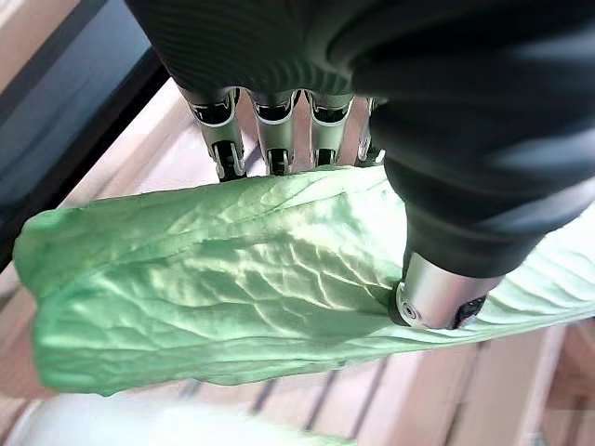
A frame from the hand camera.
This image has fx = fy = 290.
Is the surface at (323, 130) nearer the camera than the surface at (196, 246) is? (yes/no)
no
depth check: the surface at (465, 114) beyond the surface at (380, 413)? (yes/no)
no
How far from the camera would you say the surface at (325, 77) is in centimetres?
about 7.2 cm
